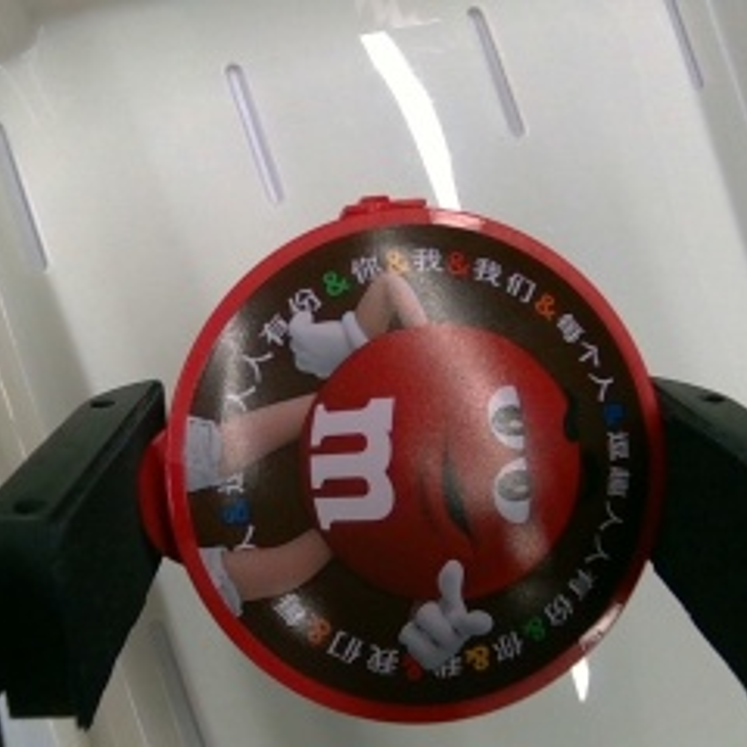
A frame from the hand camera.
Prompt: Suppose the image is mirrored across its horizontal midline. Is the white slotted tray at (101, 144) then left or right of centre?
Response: left

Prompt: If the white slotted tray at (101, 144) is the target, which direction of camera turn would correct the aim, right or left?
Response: left

